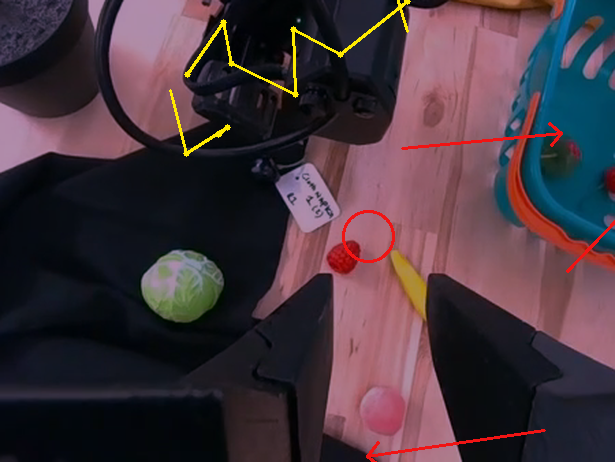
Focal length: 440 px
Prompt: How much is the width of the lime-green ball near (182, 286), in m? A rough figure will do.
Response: approx. 0.05 m

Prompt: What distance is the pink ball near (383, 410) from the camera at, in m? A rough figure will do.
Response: approx. 0.31 m

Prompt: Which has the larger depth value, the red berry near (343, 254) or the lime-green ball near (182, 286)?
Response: the red berry

